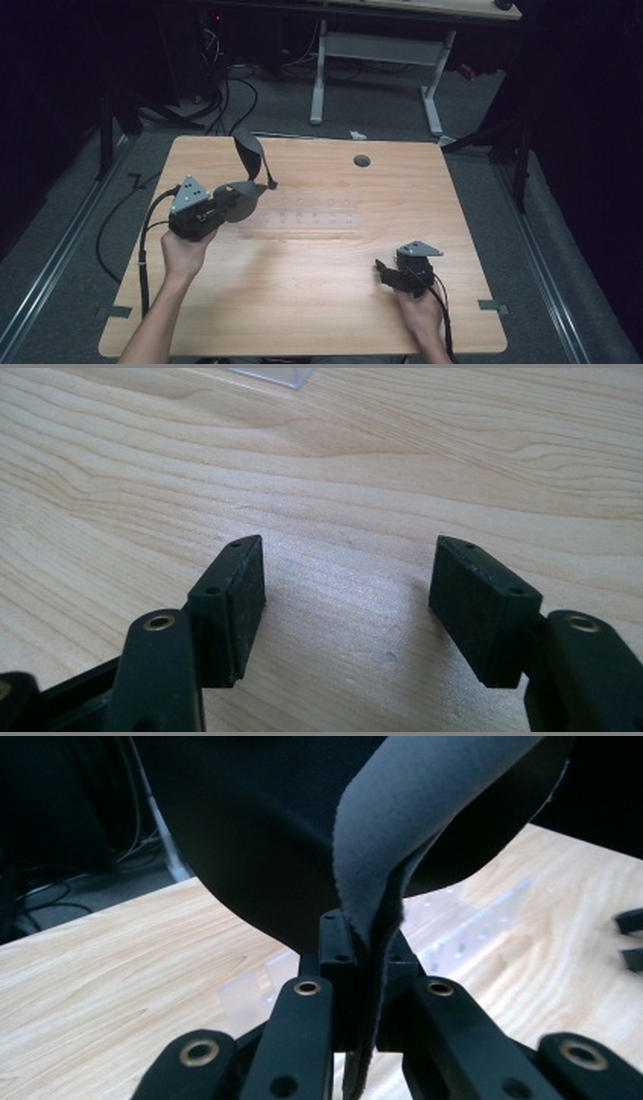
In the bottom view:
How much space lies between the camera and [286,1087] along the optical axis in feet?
0.167
